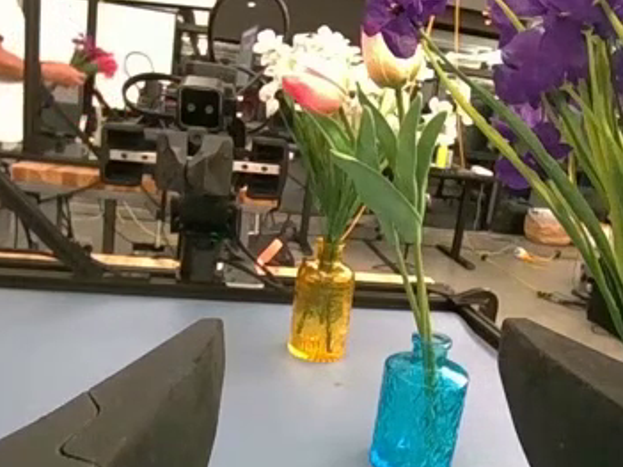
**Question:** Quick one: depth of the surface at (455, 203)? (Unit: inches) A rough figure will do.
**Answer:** ~205 inches.

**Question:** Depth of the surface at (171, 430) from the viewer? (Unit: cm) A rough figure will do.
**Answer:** ~7 centimetres.

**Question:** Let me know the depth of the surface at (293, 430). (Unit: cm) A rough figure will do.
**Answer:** ~47 centimetres.

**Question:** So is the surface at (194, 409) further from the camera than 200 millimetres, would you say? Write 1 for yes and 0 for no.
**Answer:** 0

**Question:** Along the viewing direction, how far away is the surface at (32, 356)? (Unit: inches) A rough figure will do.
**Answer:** ~21 inches.

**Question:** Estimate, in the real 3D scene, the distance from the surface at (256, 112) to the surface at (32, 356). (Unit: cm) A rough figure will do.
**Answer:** ~32 centimetres.

